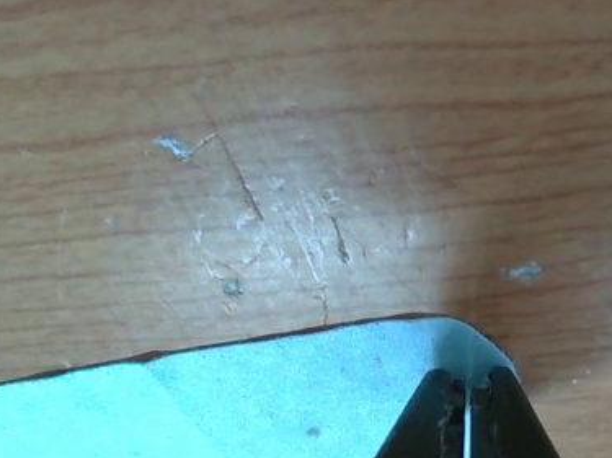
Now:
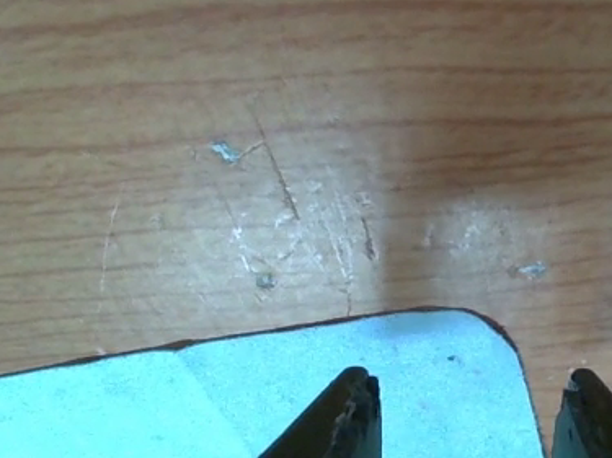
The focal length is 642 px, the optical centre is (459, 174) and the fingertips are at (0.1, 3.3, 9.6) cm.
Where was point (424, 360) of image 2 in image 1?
[411, 372]
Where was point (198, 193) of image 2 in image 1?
[151, 193]
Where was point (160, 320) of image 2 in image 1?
[125, 330]
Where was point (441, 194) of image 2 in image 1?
[418, 189]
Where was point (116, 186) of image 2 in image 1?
[62, 187]
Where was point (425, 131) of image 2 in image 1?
[395, 117]
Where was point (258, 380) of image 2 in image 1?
[234, 393]
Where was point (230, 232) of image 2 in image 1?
[190, 235]
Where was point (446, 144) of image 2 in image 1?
[420, 132]
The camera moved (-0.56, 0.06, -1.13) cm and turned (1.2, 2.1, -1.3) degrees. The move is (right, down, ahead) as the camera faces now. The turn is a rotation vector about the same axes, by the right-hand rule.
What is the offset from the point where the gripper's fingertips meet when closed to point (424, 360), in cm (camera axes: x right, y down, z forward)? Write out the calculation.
Match in image 1: (411, 372)
Lens distortion: small
Corrected for the turn = (411, 372) rotated by (-1.2, -2.1, 1.3) degrees = (382, 386)
Shift in x = 382 - 424 = -42 px
Pixels from centre = 382 - 459 = -77 px
Depth = (focal length × move right - pixels from centre × move ahead) / shift = (642 × (-0.56) - (-77) × (-1.13)) / (-42) = (-359.52 - 87.01) / (-42) = -446.53 / (-42) = 10.6 cm
Right of the camera = (x - centre x) × depth / focal length = (424 - 459) × 10.6 / 642 = -0.6 cm
Down from the camera = (y - centre y) × depth / focal length = (360 - 174) × 10.6 / 642 = 3.1 cm
From the fingertips = (right, down, depth) - fingertips = (-0.6, 3.1, 10.6) - (0.1, 3.3, 9.6) = (-0.7, -0.2, 1.0) cm
Between the fingers? maybe
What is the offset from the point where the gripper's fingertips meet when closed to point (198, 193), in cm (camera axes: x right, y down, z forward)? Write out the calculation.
Match in image 1: (151, 193)
Lens distortion: small
Corrected for the turn = (151, 193) rotated by (-1.2, -2.1, 1.3) degrees = (121, 200)
Shift in x = 121 - 198 = -77 px
Pixels from centre = 121 - 459 = -338 px
Depth = (focal length × move right - pixels from centre × move ahead) / shift = (642 × (-0.56) - (-338) × (-1.13)) / (-77) = (-359.52 - 381.94) / (-77) = -741.46 / (-77) = 9.6 cm
Right of the camera = (x - centre x) × depth / focal length = (198 - 459) × 9.6 / 642 = -3.9 cm
Down from the camera = (y - centre y) × depth / focal length = (193 - 174) × 9.6 / 642 = 0.3 cm
From the fingertips = (right, down, depth) - fingertips = (-3.9, 0.3, 9.6) - (0.1, 3.3, 9.6) = (-4.0, -3.0, 0.0) cm
Between the fingers? no
